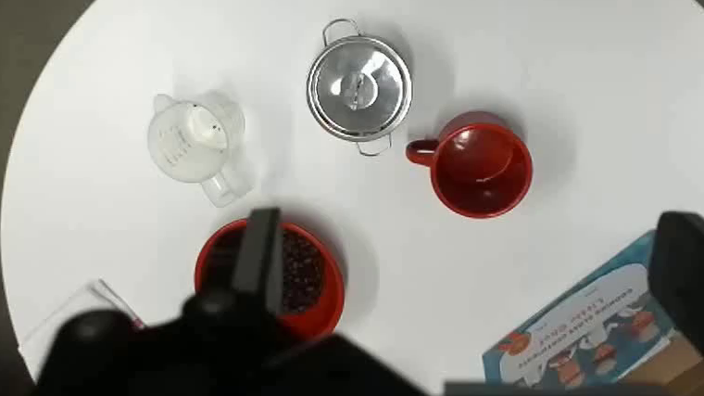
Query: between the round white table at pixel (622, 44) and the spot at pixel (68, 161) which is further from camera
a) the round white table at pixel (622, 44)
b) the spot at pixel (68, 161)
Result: b
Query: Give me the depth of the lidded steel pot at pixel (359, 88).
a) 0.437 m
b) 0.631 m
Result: b
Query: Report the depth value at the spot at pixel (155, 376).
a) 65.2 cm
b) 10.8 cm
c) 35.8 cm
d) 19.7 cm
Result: b
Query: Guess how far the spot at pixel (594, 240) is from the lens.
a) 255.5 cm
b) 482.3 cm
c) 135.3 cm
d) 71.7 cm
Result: d
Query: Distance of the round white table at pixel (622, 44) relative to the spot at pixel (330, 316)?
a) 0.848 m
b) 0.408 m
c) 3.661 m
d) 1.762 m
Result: b
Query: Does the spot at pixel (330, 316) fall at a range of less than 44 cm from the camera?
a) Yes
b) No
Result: b
